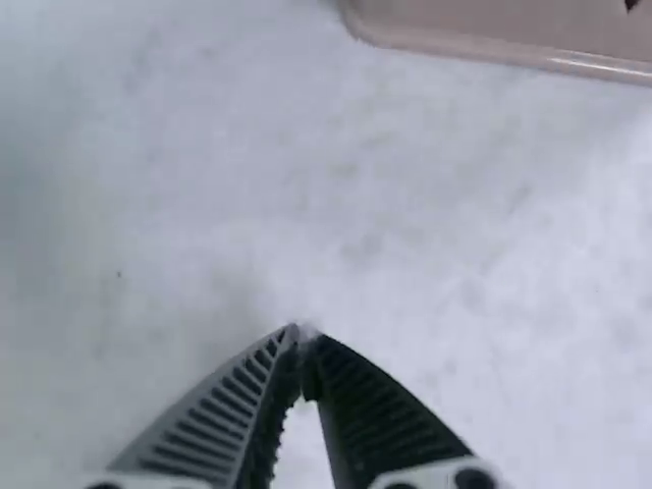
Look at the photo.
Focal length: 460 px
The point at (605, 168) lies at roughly 14.9 centimeters from the camera.
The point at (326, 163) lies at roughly 14.4 centimeters from the camera.
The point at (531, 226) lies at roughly 14.4 centimeters from the camera.
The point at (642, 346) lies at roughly 14.0 centimeters from the camera.
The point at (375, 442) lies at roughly 8.6 centimeters from the camera.
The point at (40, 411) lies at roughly 12.6 centimeters from the camera.
